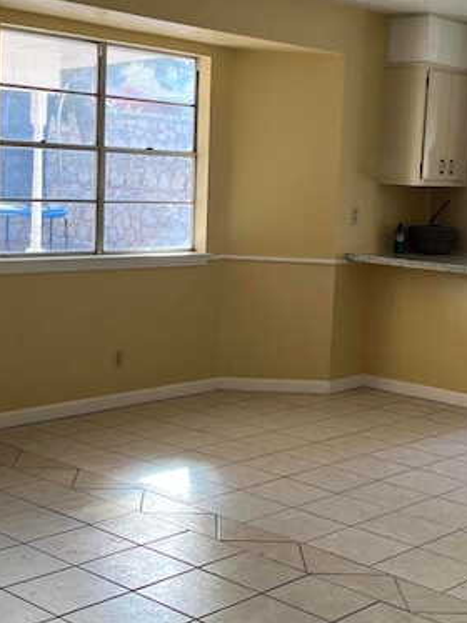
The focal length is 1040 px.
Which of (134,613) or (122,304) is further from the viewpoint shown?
(122,304)

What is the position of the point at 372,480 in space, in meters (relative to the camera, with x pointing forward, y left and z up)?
(4.77, -0.64, -0.78)

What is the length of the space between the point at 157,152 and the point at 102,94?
53 centimetres

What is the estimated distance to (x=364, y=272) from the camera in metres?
6.69

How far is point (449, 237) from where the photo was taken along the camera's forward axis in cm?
677

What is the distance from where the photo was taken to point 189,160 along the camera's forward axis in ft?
21.0

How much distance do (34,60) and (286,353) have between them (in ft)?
7.79

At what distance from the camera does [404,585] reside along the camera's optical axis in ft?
11.6

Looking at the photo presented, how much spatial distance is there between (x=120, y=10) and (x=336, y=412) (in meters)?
2.59

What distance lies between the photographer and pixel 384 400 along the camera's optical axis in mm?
6519

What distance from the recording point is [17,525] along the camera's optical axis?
4.00 m

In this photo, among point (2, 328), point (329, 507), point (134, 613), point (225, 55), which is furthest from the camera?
point (225, 55)

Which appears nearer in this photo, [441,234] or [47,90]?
[47,90]

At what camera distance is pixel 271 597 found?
11.2 feet

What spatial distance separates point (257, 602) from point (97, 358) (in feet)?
9.07

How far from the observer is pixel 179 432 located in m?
5.53

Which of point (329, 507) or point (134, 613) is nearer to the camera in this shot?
point (134, 613)

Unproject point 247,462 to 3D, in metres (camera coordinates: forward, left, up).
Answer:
(4.99, -0.07, -0.72)

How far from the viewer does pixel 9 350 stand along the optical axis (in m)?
5.47

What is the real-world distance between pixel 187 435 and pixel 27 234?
138 cm

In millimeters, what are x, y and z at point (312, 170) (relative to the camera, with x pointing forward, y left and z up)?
(6414, -491, 871)

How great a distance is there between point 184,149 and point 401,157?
1.37 m

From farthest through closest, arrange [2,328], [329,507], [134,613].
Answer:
[2,328], [329,507], [134,613]
